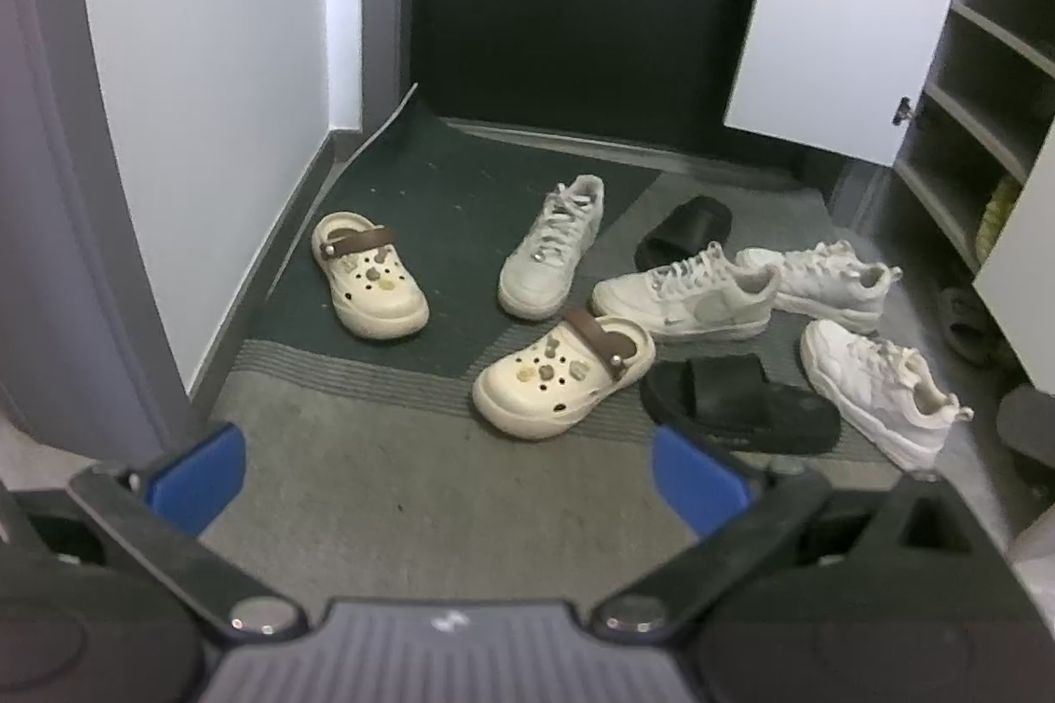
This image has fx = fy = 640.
Prompt: From this view, does the white sneaker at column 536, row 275 appear wider than 3.6cm?
a) No
b) Yes
Response: b

Prompt: the move from the white sneaker at column 536, row 275 to the brown strap at column 612, row 348 in camera left/right, up/down, forward/back?
a) left 7.3cm, then up 8.8cm, then back 14.2cm
b) right 7.3cm, then down 8.8cm, then back 14.2cm
c) left 7.3cm, then down 8.8cm, then back 14.2cm
d) right 7.3cm, then up 8.8cm, then back 14.2cm
Response: b

